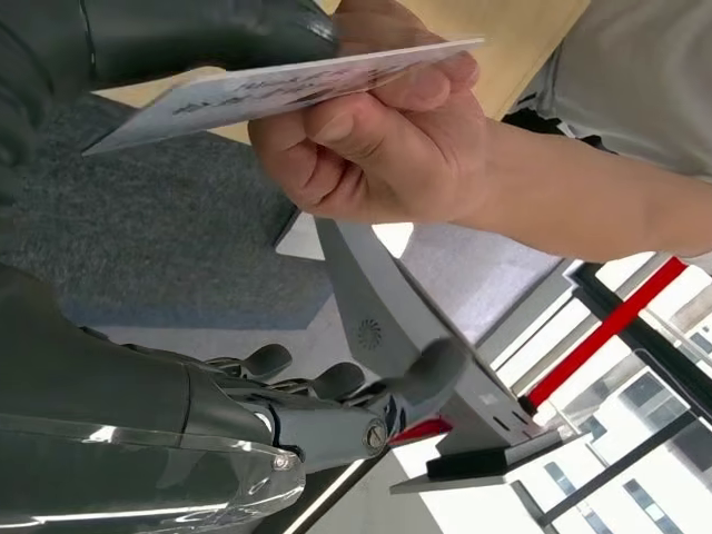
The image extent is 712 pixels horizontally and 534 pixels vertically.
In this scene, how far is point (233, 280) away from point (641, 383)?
2812 millimetres

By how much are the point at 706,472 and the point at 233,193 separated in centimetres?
314.7

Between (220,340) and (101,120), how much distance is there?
1.066 meters

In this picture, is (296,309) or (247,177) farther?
(296,309)

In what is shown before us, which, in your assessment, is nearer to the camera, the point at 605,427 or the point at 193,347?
the point at 193,347

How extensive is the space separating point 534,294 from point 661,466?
4.313ft

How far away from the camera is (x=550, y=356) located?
375.3 cm

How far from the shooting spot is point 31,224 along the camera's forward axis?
1.188 m

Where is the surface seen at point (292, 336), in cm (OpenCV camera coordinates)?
(-29.8, 32.2, 221.1)

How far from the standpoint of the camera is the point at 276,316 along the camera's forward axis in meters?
2.033

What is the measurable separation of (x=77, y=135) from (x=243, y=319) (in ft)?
3.290

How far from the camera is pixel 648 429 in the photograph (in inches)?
122.02

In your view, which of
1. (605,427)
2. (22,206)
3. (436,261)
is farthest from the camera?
(605,427)

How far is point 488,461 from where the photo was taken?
1055mm

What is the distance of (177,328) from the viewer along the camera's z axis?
1.758 metres

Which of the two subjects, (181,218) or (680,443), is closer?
(181,218)

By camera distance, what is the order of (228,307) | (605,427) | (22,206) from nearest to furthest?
1. (22,206)
2. (228,307)
3. (605,427)

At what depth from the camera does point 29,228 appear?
119.5 centimetres

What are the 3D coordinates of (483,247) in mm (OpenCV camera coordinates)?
(687, -105, 2624)

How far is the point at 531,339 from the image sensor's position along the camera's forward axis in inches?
146.68

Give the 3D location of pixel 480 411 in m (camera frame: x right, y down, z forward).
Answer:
(0.295, 0.344, 1.148)

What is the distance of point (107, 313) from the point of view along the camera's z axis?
5.010ft

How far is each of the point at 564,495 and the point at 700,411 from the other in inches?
44.23
